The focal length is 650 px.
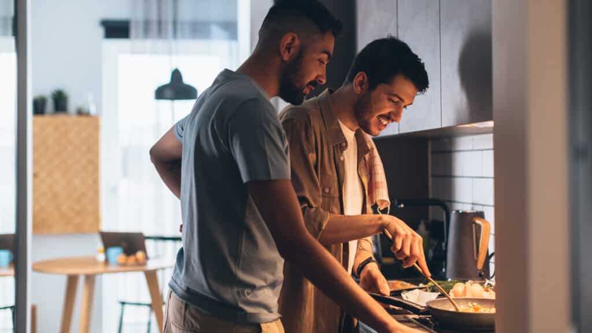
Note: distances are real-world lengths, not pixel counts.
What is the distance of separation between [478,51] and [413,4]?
64cm

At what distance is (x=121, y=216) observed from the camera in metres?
5.30

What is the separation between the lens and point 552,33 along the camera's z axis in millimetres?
854

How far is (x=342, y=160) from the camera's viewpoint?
199 cm

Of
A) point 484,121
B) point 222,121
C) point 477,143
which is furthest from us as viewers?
point 477,143

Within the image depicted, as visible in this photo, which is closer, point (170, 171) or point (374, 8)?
point (170, 171)

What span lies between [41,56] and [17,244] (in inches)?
143

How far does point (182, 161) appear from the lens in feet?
4.81

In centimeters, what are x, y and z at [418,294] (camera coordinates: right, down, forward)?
(36, 38, 194)

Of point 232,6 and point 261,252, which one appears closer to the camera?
point 261,252

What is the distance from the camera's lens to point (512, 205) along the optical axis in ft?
3.31

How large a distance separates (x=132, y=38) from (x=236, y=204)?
426 cm

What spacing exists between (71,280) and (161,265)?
682 mm

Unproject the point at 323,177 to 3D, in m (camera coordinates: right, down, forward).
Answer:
(0.08, 0.03, 1.95)

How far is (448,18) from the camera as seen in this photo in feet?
6.20

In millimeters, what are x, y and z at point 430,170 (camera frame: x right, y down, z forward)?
(646, 18, 3145)

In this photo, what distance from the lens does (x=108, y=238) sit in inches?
178

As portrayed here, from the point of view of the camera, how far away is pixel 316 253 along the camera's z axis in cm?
127

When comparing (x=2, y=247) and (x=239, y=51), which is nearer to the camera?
(x=2, y=247)

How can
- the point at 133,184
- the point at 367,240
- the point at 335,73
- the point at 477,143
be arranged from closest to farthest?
the point at 367,240, the point at 477,143, the point at 335,73, the point at 133,184

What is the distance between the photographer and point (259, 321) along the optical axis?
4.33 feet

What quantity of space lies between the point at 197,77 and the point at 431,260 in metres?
3.19

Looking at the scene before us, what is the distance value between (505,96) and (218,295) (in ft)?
2.21
